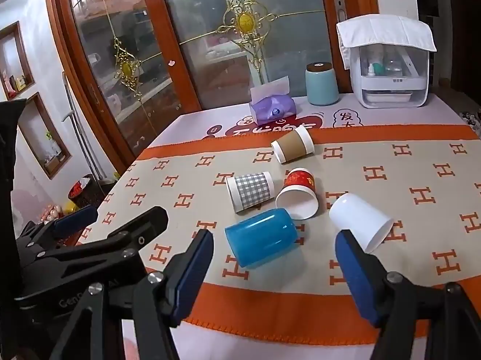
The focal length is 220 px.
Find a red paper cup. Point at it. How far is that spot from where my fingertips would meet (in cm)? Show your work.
Where the fingertips would meet: at (275, 235), depth ≈ 12.9 cm
Red paper cup: at (296, 197), depth ≈ 37.8 cm
Forward = object depth − fingertip depth = 37.8 − 12.9 = 24.9 cm
Right of the fingertips ≈ 3.7 cm
Down from the fingertips ≈ 0.3 cm
Total distance = √(forward² + right² + down²) = √(24.9² + 3.7² + 0.3²) = 25.2 cm
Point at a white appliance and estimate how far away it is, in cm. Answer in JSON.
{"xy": [386, 50], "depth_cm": 53.2}
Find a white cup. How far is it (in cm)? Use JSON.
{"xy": [369, 225], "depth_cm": 29.1}
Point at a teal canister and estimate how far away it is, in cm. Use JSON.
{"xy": [321, 78], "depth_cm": 65.7}
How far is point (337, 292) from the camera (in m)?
0.276
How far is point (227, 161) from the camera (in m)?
0.579
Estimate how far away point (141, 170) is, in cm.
65.3
